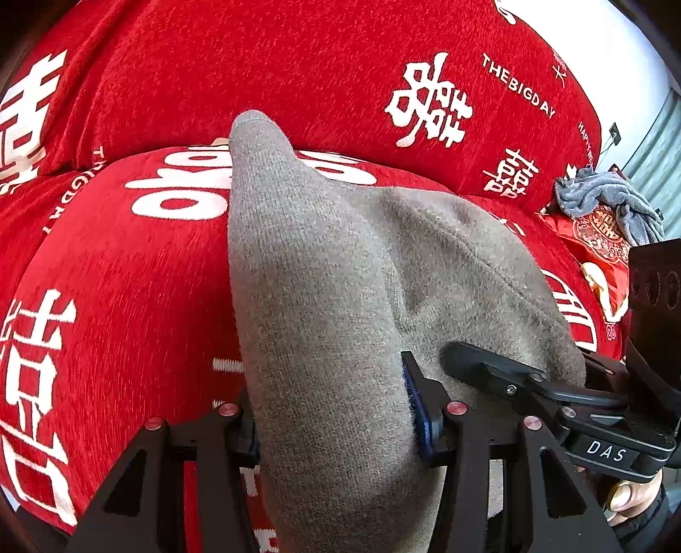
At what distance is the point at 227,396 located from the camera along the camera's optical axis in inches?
5.70

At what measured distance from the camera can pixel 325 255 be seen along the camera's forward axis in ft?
0.297

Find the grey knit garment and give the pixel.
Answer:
(340,297)

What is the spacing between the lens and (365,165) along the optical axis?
16.81 inches

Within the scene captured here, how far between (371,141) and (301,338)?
0.429 m

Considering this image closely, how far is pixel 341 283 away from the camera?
0.292 ft

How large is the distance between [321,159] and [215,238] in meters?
0.256

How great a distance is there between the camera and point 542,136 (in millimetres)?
459

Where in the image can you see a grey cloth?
(619, 188)

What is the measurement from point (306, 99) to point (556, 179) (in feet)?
2.505

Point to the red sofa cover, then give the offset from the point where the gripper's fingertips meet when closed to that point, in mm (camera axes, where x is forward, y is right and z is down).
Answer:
[127,297], offset (25, -170, -29)

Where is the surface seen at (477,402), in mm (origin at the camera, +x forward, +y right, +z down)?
(109, 66, 55)

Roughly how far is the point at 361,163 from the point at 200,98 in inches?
11.71

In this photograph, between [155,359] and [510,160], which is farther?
[510,160]

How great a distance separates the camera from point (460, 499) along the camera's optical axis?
0.042 meters

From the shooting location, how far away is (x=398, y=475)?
0.064 meters

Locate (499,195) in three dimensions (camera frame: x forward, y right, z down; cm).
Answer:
(57.6, 41.6, -25.4)

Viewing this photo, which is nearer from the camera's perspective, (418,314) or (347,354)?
(347,354)

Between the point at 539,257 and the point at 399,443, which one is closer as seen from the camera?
the point at 399,443

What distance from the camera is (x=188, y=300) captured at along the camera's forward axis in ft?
0.568
